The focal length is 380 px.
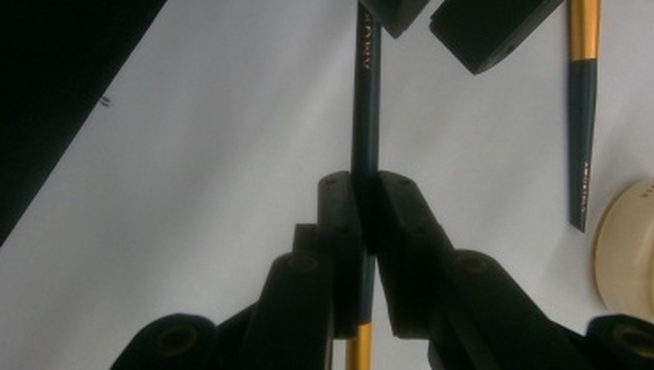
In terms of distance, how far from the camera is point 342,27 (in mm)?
163

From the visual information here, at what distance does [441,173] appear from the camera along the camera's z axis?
0.637ft

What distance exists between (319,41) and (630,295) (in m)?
0.23

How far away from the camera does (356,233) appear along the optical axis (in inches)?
3.10

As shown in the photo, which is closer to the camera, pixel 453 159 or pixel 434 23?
pixel 434 23

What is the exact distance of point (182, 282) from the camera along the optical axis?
0.507 ft

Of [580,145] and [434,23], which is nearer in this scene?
[434,23]

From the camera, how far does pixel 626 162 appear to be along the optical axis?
0.25m

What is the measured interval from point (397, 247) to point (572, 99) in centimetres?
19.8

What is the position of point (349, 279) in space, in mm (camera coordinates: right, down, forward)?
(5, 19, 79)

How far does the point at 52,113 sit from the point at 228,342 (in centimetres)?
11.3

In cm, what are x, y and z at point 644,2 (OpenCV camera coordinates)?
(19.5, -11.2, 23.2)

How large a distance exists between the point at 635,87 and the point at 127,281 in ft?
1.00

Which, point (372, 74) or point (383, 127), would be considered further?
point (383, 127)

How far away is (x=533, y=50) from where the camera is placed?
0.671 feet

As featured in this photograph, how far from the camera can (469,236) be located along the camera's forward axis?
0.682 ft

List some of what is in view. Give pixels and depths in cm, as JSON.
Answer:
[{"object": "dark blue paintbrush", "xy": [364, 99], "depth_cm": 9.8}]

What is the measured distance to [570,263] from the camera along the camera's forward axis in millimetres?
243
